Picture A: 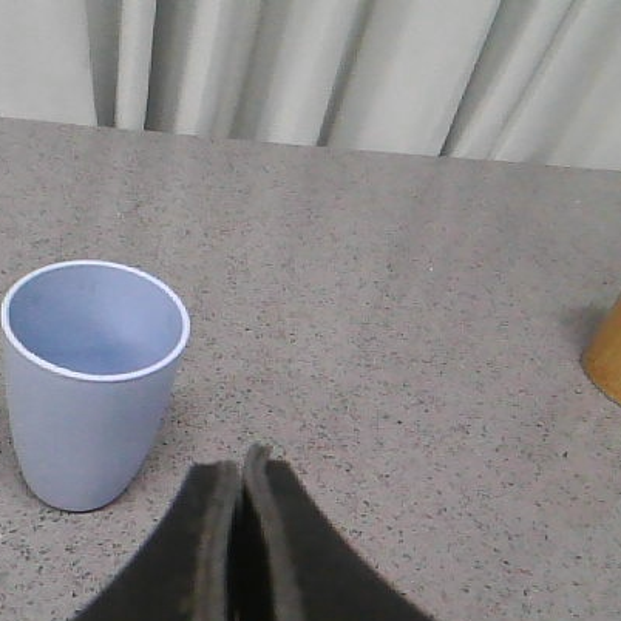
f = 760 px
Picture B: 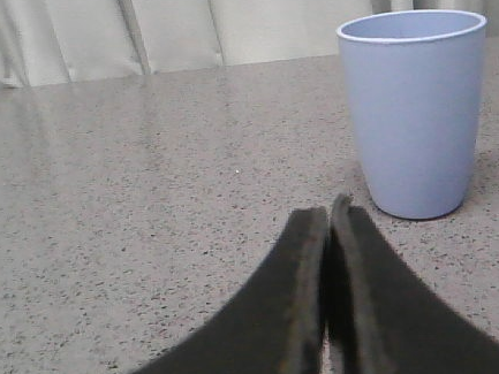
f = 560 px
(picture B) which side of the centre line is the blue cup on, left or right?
right
